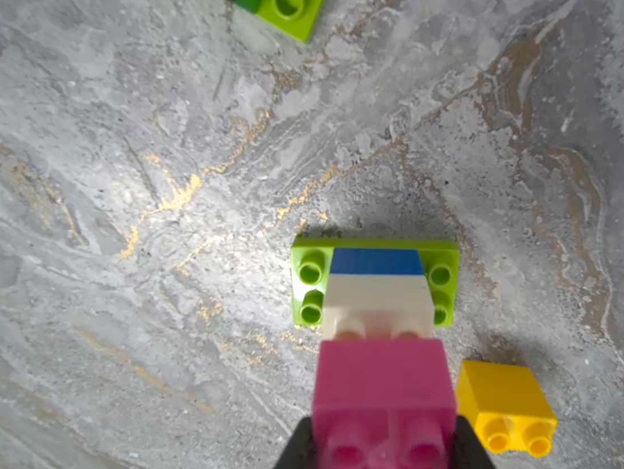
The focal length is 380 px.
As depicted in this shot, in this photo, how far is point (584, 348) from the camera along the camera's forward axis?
0.151m

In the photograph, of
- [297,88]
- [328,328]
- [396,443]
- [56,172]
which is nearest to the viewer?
[396,443]

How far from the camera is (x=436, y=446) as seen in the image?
0.078 metres

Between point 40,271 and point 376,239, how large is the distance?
0.435ft

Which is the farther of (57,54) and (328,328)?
(57,54)

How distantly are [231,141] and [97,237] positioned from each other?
65 millimetres

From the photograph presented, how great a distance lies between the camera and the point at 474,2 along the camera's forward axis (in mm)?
116

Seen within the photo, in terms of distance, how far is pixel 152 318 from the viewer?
6.89 inches

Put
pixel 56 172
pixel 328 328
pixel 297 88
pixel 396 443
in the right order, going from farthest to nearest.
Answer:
pixel 56 172 > pixel 297 88 > pixel 328 328 > pixel 396 443

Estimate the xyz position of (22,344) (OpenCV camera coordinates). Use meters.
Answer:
(-0.117, 0.043, 0.188)

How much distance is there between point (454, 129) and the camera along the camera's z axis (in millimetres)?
130

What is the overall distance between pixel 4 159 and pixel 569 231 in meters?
0.212

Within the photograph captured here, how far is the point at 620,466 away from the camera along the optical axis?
17.1 cm

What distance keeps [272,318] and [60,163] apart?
93mm

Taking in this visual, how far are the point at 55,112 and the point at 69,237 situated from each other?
0.044 meters

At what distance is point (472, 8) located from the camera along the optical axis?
11.6cm

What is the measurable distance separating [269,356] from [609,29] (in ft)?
0.579

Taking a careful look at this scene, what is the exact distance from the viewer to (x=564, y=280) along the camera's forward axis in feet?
0.468

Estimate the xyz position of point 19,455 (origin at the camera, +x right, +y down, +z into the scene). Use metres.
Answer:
(-0.132, 0.096, 0.211)

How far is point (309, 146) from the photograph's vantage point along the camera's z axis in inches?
5.52

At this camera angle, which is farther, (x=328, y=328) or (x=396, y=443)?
(x=328, y=328)

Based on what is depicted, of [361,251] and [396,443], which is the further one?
[361,251]

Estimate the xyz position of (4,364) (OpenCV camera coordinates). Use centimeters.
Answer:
(-12.7, 5.1, 19.3)
